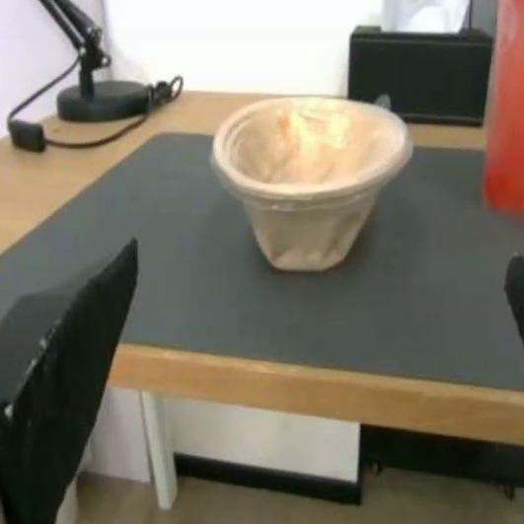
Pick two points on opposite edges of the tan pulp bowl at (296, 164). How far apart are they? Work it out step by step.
Real size ~ 13.9 cm
Edge pixels: (226, 119), (369, 212)
Size in pixels = sqrt((369 - 226)**2 + (212 - 119)**2) = 171 px
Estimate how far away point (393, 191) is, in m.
0.491
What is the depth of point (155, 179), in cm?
52.3
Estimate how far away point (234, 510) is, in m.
1.217
